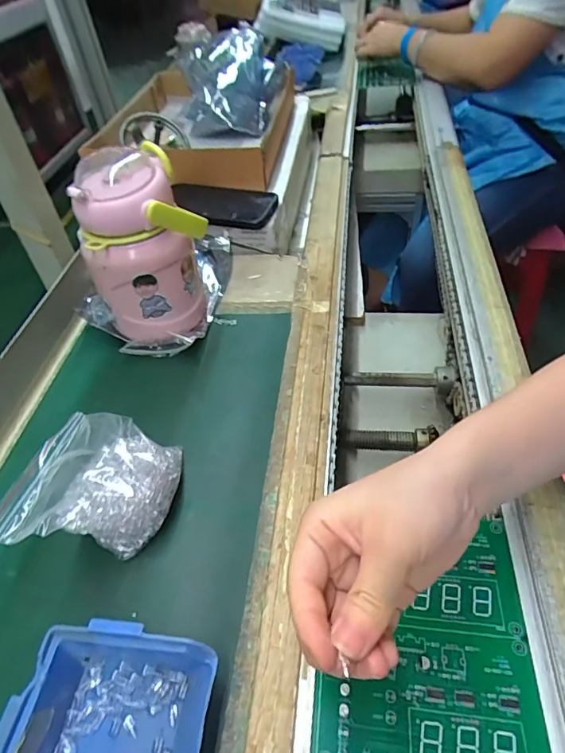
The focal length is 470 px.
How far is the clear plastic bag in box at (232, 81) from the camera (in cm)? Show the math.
Edges: (245, 25), (245, 136)
True size ≈ 17.1 cm
Apparent size = 136 − 25 = 111 px
Distance = focal length × true size ÷ apparent size = 470 × 17.1 ÷ 111 = 72.4 cm
